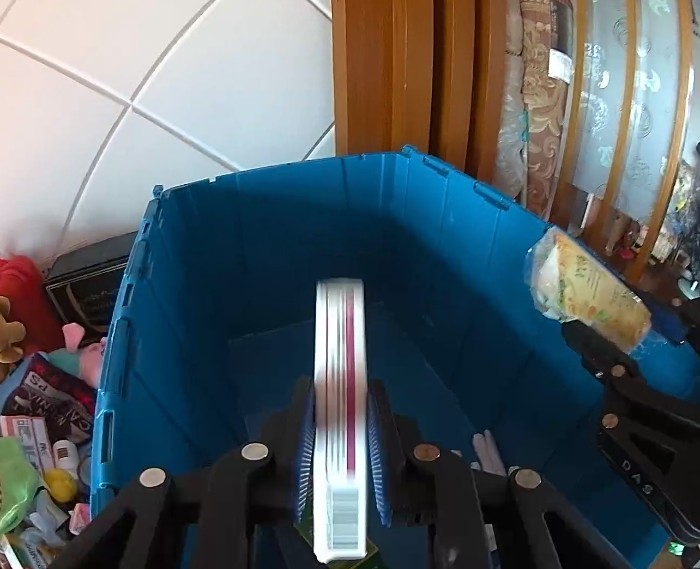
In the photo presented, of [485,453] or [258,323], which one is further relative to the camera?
[258,323]

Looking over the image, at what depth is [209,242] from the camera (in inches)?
18.59

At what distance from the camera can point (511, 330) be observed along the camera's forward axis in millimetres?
351

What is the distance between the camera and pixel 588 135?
765 millimetres

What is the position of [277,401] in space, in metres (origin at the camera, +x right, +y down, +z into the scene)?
(-0.105, 0.171, 0.463)

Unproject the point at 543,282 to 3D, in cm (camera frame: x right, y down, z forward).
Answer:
(9.8, -0.2, 15.0)

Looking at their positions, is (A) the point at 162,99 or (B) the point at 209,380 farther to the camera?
(A) the point at 162,99

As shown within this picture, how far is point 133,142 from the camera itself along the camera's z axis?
51.6cm

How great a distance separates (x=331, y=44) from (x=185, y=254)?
21.73 inches

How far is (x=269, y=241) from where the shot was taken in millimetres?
510

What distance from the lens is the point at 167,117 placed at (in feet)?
1.742

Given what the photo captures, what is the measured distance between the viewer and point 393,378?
0.502m

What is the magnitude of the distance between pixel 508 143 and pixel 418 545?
860mm

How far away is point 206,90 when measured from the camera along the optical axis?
54.1 centimetres

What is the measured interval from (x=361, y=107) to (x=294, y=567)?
775mm

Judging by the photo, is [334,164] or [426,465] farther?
[334,164]

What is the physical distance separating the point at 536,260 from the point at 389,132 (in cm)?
61.7

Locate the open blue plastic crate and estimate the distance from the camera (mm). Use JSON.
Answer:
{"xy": [186, 316], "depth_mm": 345}
